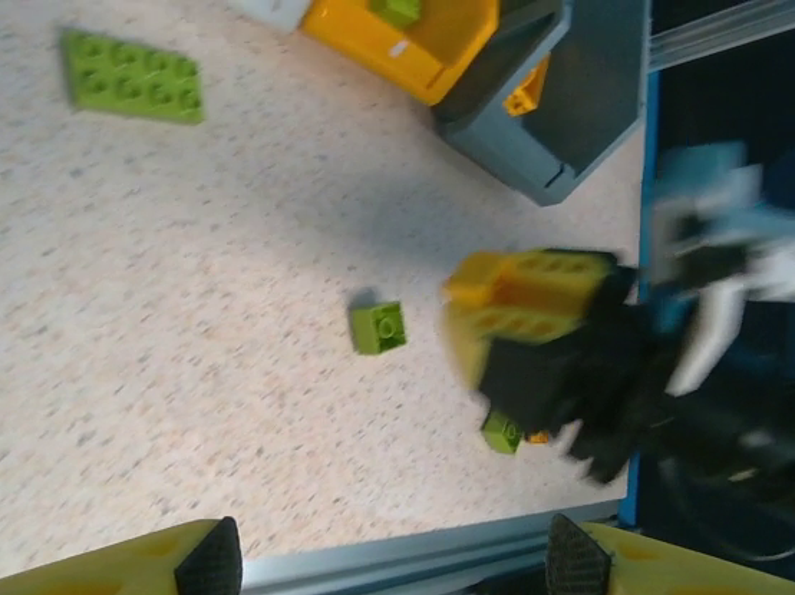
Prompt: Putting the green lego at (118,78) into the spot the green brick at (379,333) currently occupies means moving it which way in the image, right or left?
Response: right

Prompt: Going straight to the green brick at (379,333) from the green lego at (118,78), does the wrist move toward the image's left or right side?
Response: right

